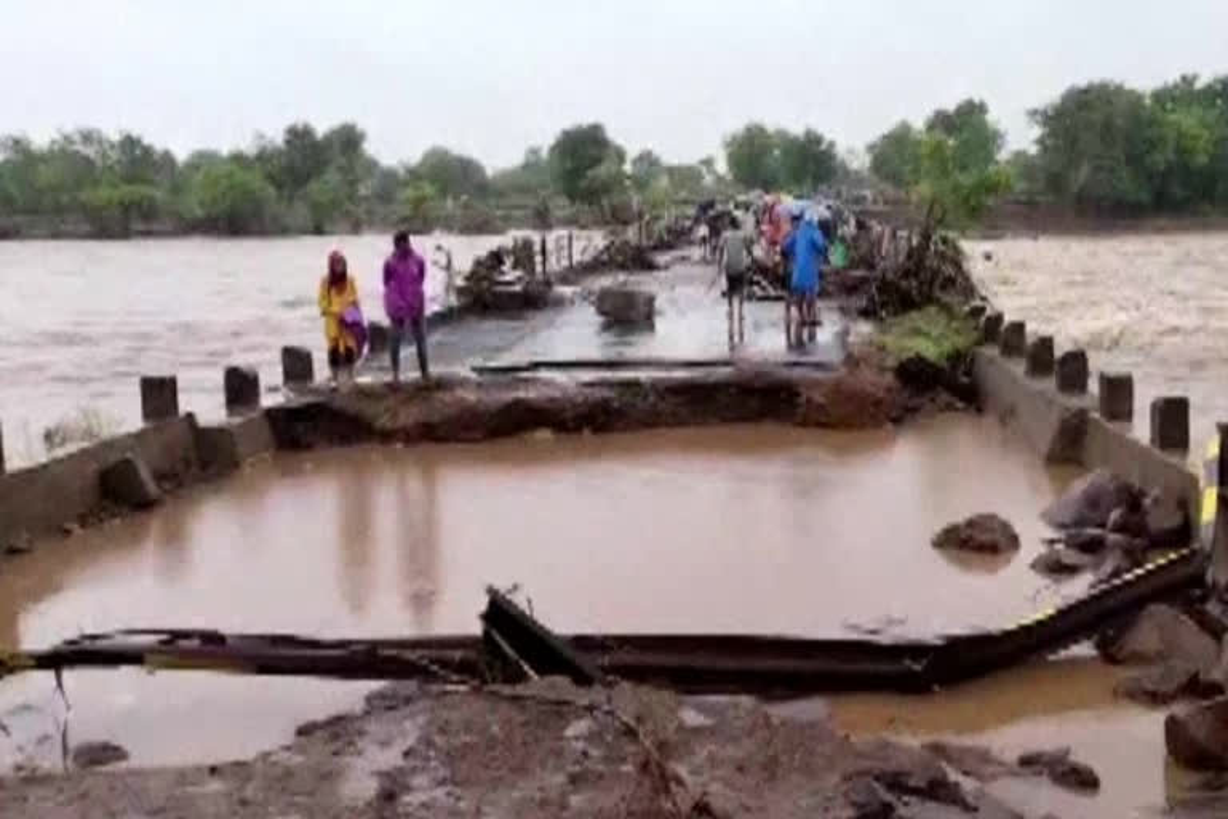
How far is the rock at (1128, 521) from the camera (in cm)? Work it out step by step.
Opposite edges: (1105, 523), (1146, 523)
Actual span ≈ 26.0 cm
Span in the image = 1146 − 1105 = 41 px
Focal length ≈ 1660 px
Depth = focal length × actual span ÷ span in the image = 1660 × 26.0 ÷ 41 = 1052.7 cm
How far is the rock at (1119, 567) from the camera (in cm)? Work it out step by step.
Opposite edges: (1093, 578), (1143, 554)
Actual span ≈ 33.0 cm
Span in the image = √((1143 − 1093)² + (578 − 554)²) = 55 px
Depth = focal length × actual span ÷ span in the image = 1660 × 33.0 ÷ 55 = 996.0 cm
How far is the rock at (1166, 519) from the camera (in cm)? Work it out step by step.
Opposite edges: (1158, 490), (1158, 548)
Actual span ≈ 35.4 cm
Span in the image = 548 − 490 = 58 px
Depth = focal length × actual span ÷ span in the image = 1660 × 35.4 ÷ 58 = 1013.2 cm
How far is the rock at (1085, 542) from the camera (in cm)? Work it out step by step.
Opposite edges: (1063, 541), (1106, 541)
Actual span ≈ 27.2 cm
Span in the image = 1106 − 1063 = 43 px
Depth = focal length × actual span ÷ span in the image = 1660 × 27.2 ÷ 43 = 1050.0 cm
